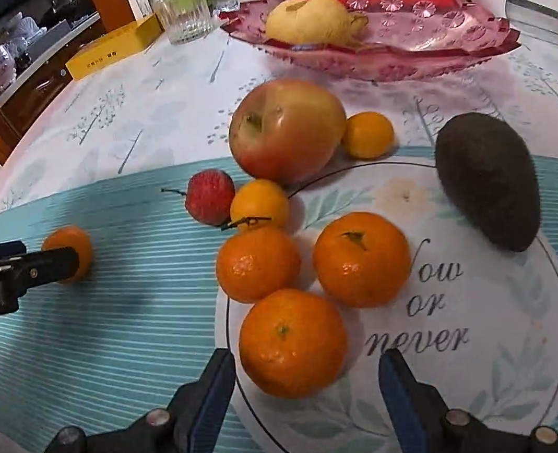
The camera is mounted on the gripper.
- Which is more close to camera, the spot at <381, 440> or the spot at <178, 156>? Answer in JSON.
- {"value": "spot at <381, 440>"}
- In the actual world, the spot at <446, 279> is how far from the spot at <381, 440> in cm? A rough figure will do. Answer in JSON.
- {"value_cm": 9}
- What's the camera depth reading for the spot at <55, 233> in cm? A rough figure will do. Answer in JSON.
- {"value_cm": 18}
- depth from camera for the spot at <297, 307>
Use cm. A rough figure will do. Answer in JSON.
- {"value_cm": 12}
- How far is it from the spot at <387, 340> over to the spot at <178, 156> in cm? A rough figure will do. Answer in JSON.
- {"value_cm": 21}
